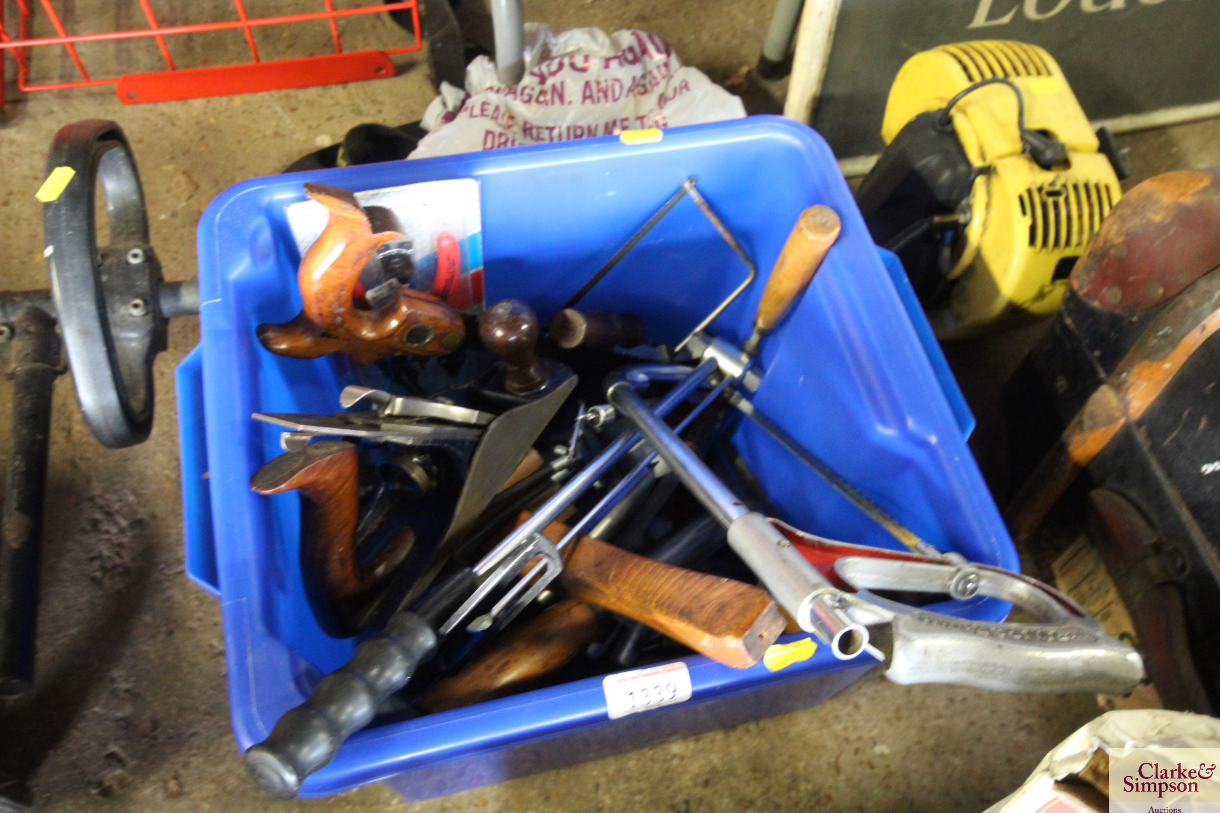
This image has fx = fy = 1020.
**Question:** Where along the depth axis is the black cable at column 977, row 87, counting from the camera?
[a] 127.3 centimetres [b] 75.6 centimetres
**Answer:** b

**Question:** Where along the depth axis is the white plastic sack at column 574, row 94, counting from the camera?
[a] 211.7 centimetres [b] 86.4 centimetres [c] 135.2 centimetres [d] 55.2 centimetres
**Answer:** b

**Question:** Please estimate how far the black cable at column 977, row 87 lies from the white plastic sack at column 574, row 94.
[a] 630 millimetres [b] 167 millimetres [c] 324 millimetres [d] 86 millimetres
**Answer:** c

